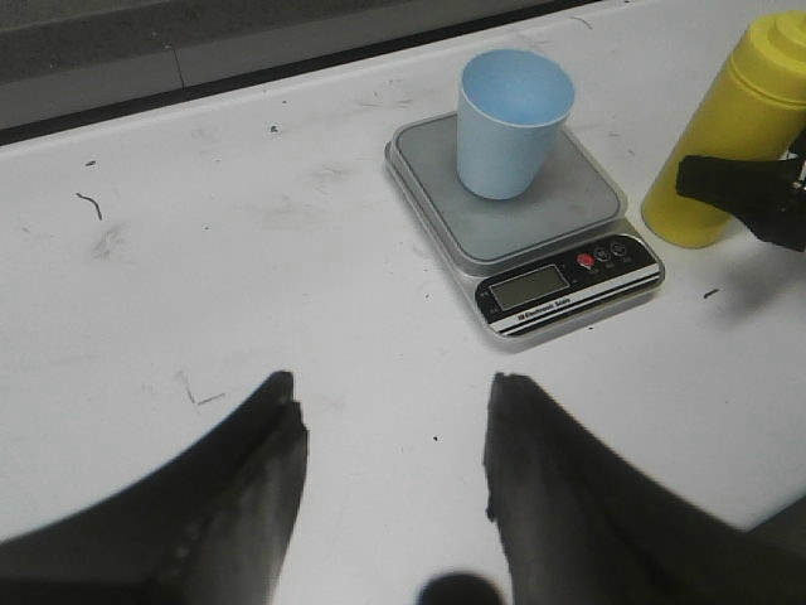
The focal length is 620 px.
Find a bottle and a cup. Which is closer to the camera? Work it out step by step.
Bottle: at (748, 116), depth ≈ 38.5 cm
Cup: at (516, 93), depth ≈ 43.2 cm
Comparison: 38.5 < 43.2
Answer: bottle
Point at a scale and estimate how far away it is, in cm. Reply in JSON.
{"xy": [547, 261], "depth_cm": 44.2}
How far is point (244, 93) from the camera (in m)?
0.555
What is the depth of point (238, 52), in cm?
53.5
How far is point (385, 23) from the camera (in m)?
0.583
